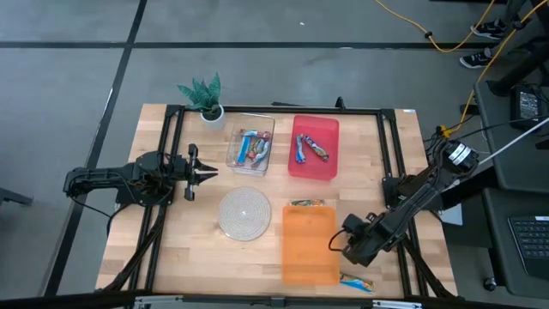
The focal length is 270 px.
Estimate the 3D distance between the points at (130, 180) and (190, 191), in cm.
19.6
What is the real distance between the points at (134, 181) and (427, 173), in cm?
89.4
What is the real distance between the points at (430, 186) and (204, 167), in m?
0.647
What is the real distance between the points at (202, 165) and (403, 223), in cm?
61.3
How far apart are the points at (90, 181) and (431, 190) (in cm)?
99.4
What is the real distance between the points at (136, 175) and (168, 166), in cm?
9.9
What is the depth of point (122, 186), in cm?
93.3
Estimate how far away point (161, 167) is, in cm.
82.5
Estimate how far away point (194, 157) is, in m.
0.905
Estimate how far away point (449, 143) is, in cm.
69.1
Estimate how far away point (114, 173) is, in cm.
86.7
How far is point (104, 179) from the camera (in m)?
0.864
